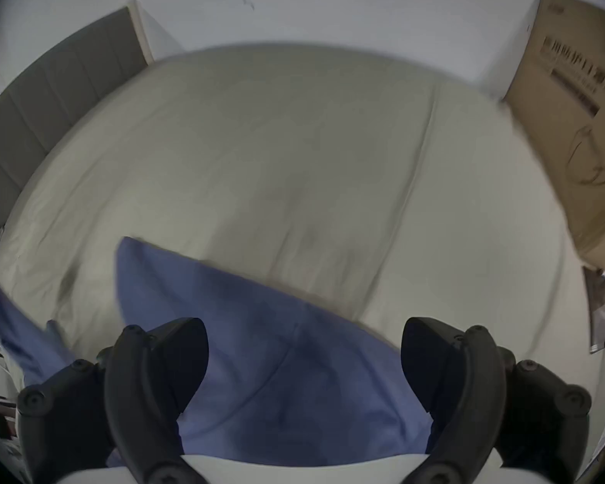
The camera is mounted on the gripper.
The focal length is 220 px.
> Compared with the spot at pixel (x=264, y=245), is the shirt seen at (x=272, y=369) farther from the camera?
no
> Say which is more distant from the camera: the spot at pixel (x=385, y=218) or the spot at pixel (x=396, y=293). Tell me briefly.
The spot at pixel (x=385, y=218) is further away.
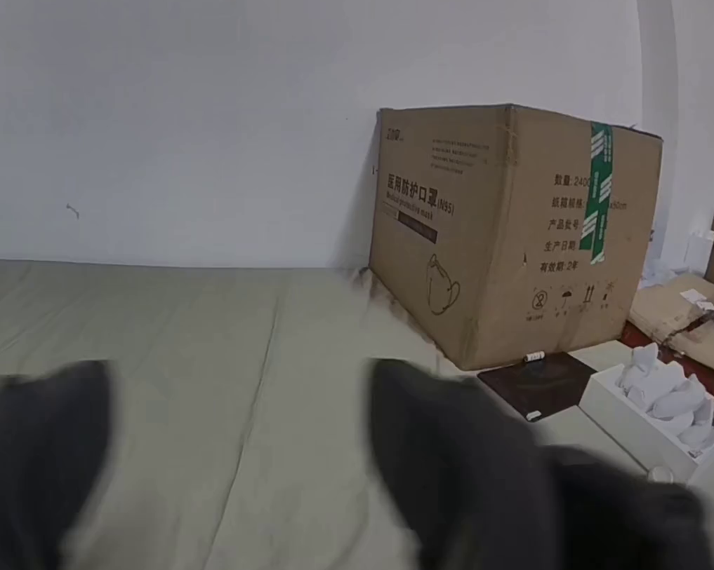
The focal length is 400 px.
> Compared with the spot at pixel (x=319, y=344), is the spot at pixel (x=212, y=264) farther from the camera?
yes
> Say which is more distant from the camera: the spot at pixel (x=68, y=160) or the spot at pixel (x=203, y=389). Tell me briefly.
The spot at pixel (x=68, y=160) is further away.
